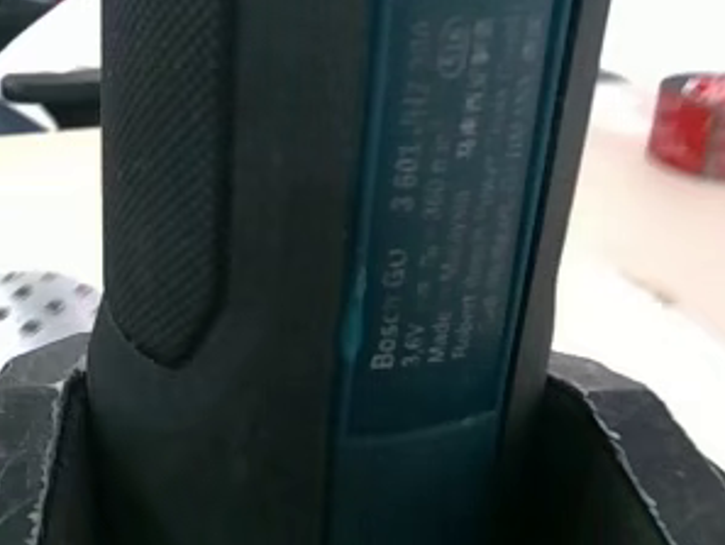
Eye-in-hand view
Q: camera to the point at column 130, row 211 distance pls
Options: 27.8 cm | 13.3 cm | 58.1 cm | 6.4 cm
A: 6.4 cm
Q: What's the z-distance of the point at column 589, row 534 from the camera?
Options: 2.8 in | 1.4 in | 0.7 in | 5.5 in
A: 2.8 in
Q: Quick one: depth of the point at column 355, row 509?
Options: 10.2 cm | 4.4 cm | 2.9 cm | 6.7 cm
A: 6.7 cm
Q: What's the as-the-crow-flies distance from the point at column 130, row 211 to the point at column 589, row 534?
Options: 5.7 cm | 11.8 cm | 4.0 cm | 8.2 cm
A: 4.0 cm
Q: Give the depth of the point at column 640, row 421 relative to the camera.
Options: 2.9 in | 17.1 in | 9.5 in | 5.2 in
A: 2.9 in
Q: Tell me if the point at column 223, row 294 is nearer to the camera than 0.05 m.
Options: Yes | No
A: No
